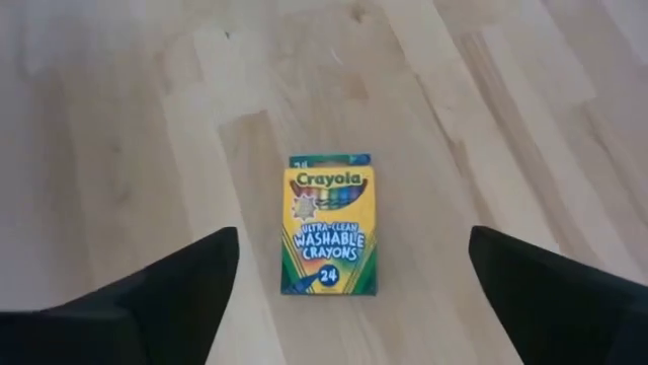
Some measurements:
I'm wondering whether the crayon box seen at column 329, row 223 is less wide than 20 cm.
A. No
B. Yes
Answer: B
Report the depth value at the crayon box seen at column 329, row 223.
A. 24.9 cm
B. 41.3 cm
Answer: A
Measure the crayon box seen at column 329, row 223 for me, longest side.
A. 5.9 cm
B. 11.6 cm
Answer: B
